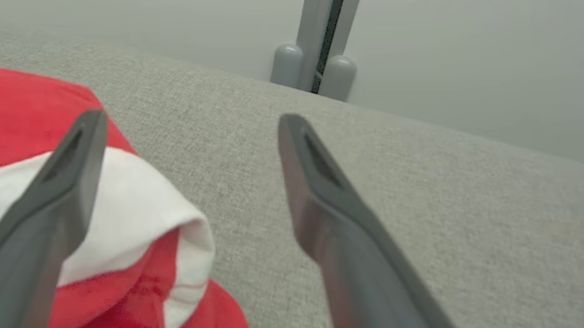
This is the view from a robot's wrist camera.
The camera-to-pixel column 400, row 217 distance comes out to 10.1 inches.
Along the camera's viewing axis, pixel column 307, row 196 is 3.5 inches out.
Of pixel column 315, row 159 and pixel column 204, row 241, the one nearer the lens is pixel column 315, row 159.
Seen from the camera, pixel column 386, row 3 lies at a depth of 21.3 inches.
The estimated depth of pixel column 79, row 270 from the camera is 4.2 inches.
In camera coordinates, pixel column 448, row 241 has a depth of 9.8 inches.
